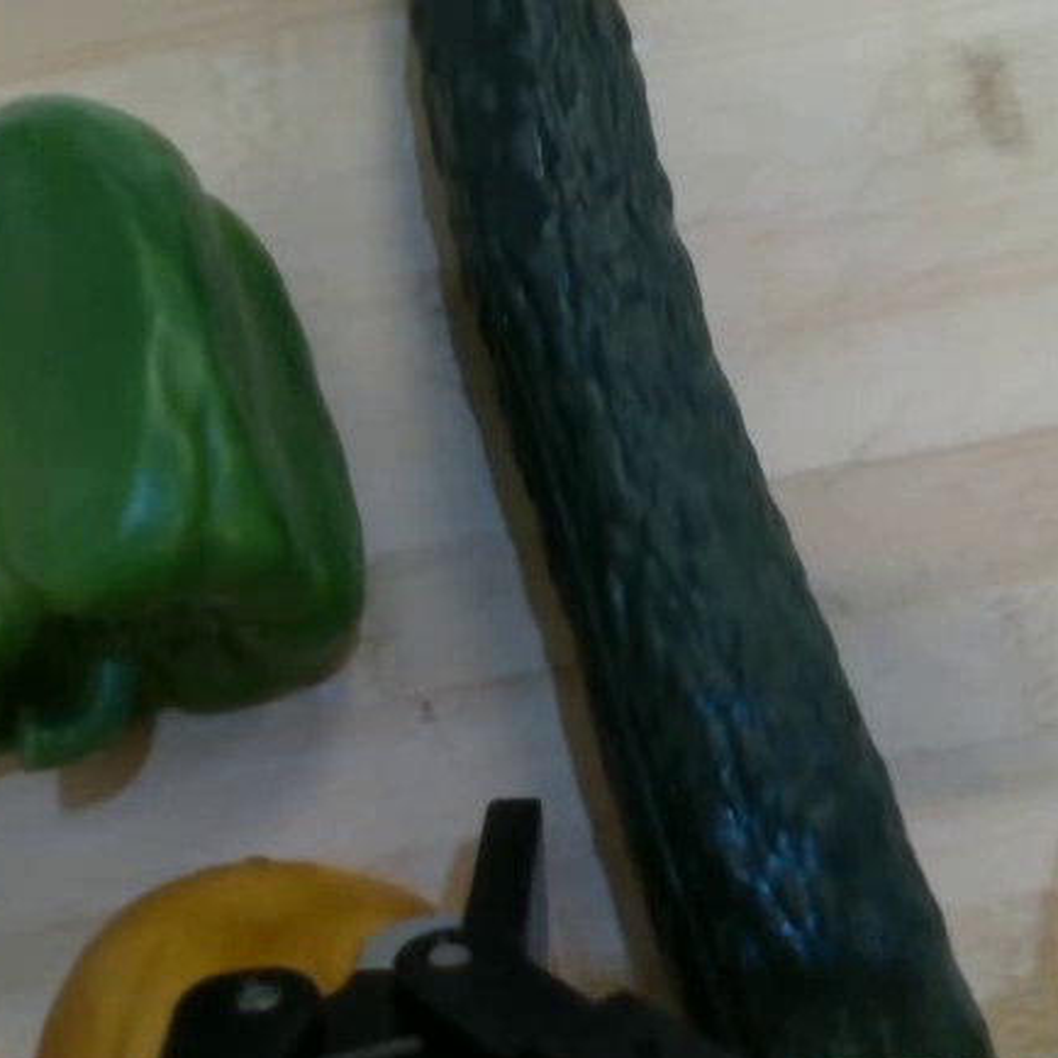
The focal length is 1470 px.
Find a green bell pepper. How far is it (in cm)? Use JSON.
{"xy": [67, 430], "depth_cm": 18.4}
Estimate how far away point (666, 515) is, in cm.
21.4
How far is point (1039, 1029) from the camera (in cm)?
23.0
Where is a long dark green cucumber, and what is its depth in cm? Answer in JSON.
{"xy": [688, 610], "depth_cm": 21.0}
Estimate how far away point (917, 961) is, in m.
0.200
